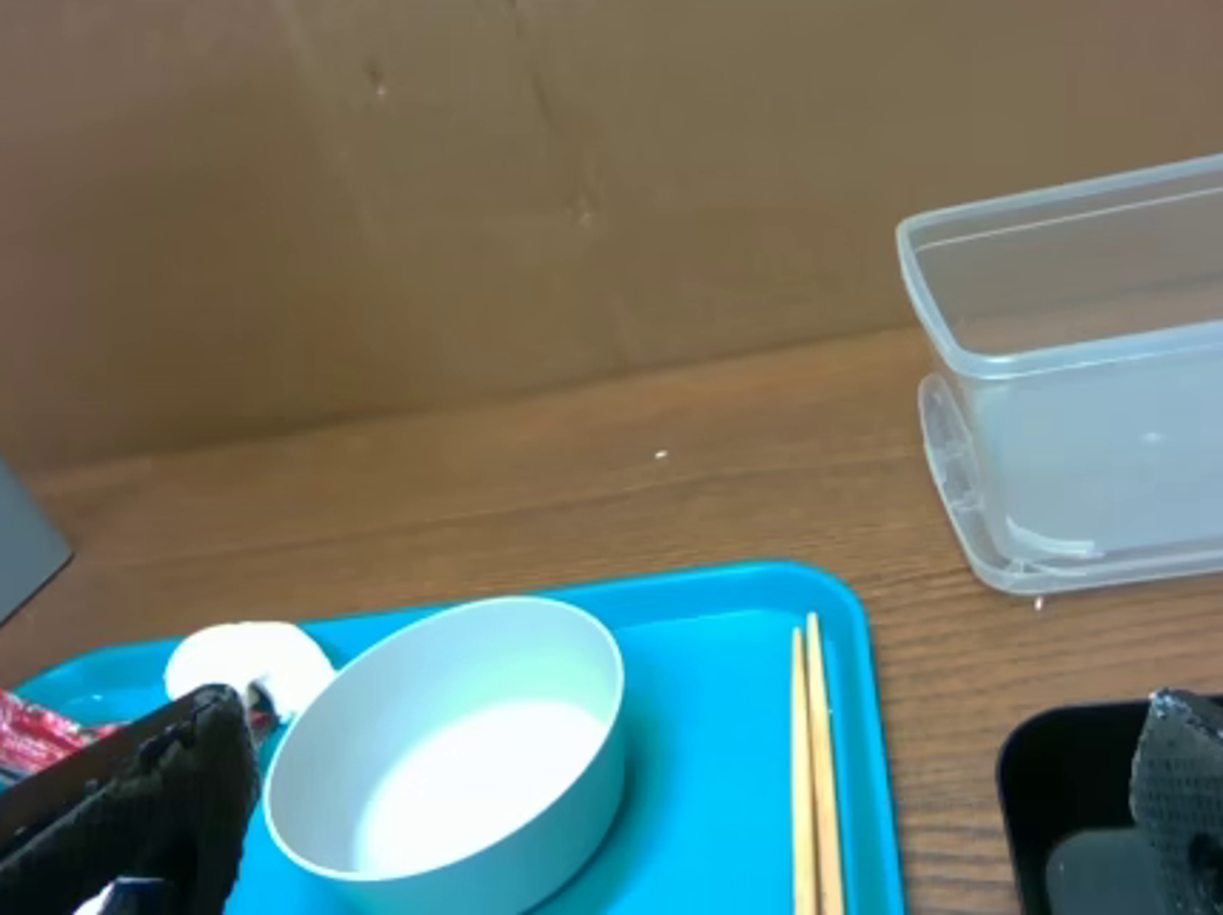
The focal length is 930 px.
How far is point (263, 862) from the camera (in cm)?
33.2
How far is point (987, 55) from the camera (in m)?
0.539
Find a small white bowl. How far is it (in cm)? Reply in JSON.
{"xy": [449, 762], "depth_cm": 34.7}
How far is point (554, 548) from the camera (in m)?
0.481
